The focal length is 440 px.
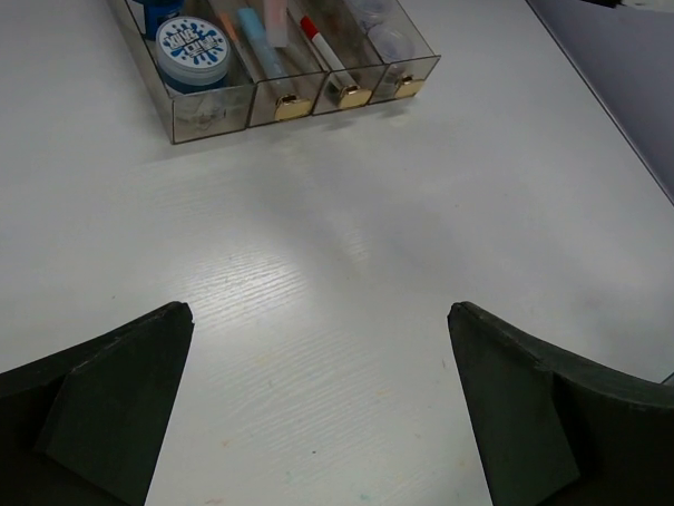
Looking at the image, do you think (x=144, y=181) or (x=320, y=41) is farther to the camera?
(x=320, y=41)

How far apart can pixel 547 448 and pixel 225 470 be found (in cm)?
29.3

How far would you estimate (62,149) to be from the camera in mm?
375

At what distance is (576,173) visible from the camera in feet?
1.99

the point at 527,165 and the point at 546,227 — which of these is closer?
the point at 546,227

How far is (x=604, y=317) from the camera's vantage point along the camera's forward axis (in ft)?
1.68

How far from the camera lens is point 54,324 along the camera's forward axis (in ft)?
1.04

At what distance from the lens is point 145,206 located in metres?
0.38

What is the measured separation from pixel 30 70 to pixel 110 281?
21.9 centimetres

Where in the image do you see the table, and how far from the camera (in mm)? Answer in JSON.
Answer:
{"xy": [312, 212], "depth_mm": 435}

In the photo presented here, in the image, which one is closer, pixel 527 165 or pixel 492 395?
pixel 492 395

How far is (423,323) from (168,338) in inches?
12.88

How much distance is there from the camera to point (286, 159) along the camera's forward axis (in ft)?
1.48

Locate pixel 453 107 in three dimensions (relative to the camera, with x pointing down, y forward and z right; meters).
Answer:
(-0.191, 0.576, 0.154)

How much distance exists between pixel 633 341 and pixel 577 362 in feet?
1.72

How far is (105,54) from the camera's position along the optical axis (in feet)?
1.41

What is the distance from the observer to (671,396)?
2.61 inches

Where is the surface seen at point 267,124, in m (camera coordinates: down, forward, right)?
(-0.135, 0.461, -0.073)
